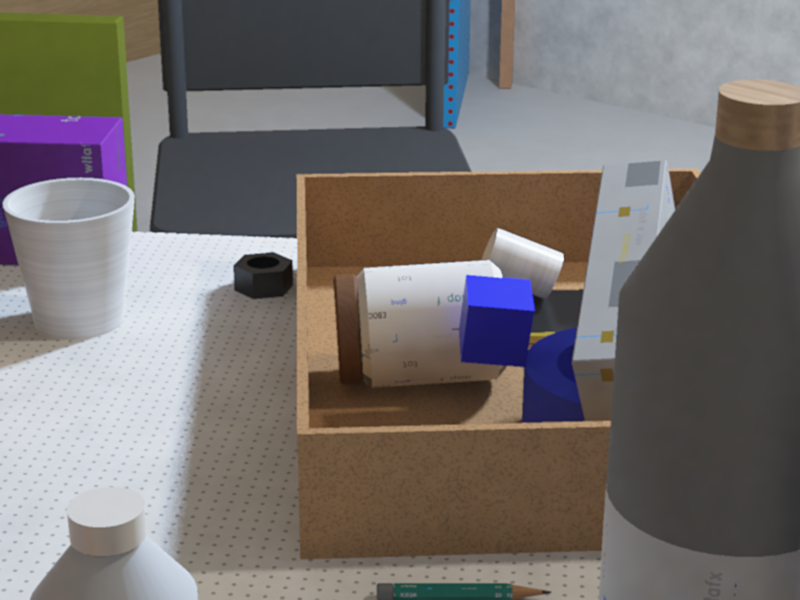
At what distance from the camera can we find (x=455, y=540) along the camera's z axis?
0.834 m

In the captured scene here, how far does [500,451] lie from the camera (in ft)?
2.671

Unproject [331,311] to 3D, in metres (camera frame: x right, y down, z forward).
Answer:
(-0.048, 0.008, 1.118)

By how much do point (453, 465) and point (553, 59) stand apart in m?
3.433

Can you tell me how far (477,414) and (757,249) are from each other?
1.521ft

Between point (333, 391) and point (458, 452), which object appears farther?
point (333, 391)

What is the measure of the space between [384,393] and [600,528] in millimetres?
211

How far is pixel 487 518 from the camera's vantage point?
0.830 meters

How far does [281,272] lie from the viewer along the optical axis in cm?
114.1

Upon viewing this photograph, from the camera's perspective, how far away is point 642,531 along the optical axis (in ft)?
1.873

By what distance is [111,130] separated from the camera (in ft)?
3.896

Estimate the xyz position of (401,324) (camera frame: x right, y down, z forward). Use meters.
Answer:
(0.001, 0.015, 0.966)

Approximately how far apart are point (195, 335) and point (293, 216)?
953 mm

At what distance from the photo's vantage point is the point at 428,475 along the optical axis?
81.7 centimetres

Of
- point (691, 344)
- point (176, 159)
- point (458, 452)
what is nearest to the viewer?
point (691, 344)

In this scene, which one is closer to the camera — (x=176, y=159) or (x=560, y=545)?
(x=560, y=545)

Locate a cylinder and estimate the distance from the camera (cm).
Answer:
(524,261), 109.7 cm

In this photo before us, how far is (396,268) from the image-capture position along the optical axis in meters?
0.993

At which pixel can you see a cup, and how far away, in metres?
(73, 253), 1.045 metres
